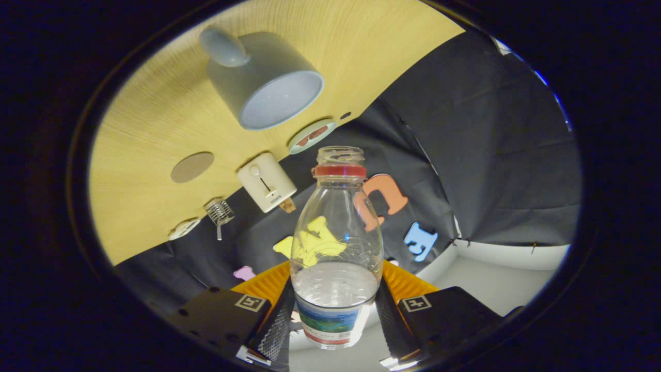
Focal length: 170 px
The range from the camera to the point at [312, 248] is 9 centimetres.
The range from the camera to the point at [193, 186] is 32 centimetres.
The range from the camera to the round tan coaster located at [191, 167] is 24 centimetres.
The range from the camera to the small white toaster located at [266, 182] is 46 centimetres.
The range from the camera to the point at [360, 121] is 86 centimetres.
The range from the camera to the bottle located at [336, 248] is 9 centimetres.
